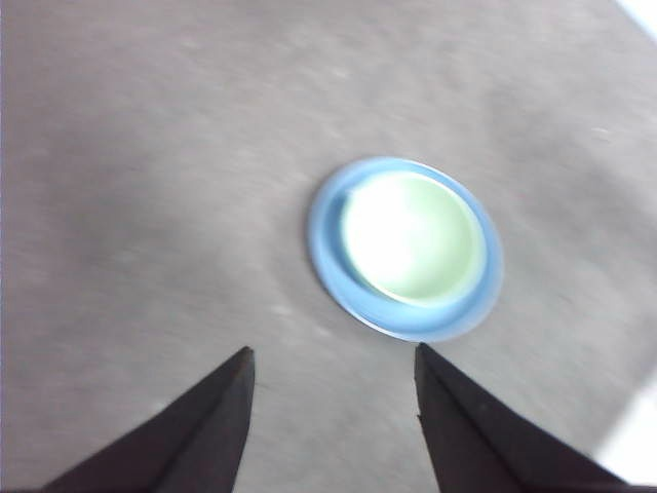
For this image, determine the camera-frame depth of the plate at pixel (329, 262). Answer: approx. 0.453 metres
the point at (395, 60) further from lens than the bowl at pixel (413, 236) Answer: yes
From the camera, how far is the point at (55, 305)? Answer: approx. 0.390 metres
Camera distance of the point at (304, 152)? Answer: approx. 0.513 metres
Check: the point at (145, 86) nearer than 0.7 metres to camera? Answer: yes
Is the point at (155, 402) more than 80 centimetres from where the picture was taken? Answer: no
